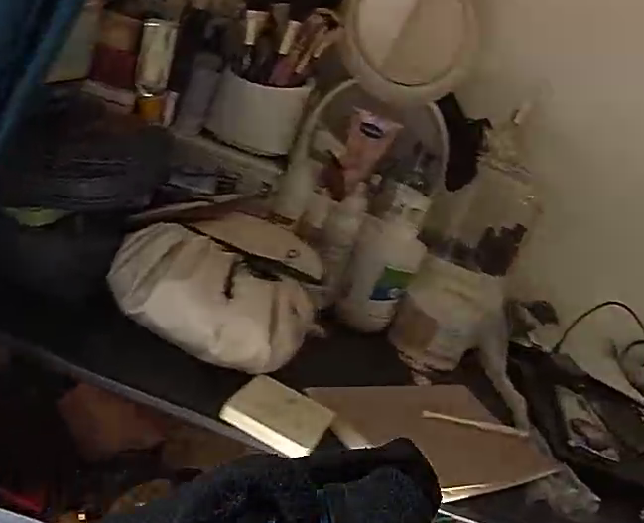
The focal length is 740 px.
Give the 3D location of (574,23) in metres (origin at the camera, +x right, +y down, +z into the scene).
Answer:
(0.398, -0.380, 1.085)

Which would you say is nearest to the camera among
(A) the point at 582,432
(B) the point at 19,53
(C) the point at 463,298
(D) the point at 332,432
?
(B) the point at 19,53

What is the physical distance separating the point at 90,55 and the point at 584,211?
0.80 metres

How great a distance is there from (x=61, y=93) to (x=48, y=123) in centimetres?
7.2

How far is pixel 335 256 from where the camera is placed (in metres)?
0.97

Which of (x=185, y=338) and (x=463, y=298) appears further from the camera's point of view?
(x=463, y=298)

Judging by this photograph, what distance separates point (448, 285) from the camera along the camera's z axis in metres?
1.00

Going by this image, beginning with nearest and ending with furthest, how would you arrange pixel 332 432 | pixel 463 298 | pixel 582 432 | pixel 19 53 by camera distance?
pixel 19 53, pixel 332 432, pixel 582 432, pixel 463 298

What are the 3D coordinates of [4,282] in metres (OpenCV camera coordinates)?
(-0.322, 0.017, 0.706)

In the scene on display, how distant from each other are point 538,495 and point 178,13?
2.412ft

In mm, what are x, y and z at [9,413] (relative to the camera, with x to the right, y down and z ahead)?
(-424, 201, 929)

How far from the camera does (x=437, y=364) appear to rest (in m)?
0.95

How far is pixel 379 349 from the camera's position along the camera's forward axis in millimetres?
943

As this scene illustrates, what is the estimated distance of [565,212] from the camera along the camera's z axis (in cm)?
117.2

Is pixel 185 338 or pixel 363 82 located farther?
pixel 363 82

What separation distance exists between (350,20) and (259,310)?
48.2 cm

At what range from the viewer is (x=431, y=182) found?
3.324 ft

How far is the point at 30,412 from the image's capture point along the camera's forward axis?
95.4 cm

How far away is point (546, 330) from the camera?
1131 millimetres

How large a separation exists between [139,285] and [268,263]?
13.2 centimetres

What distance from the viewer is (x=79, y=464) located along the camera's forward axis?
95.5cm

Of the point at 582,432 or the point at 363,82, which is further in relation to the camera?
the point at 363,82

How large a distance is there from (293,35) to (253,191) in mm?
207
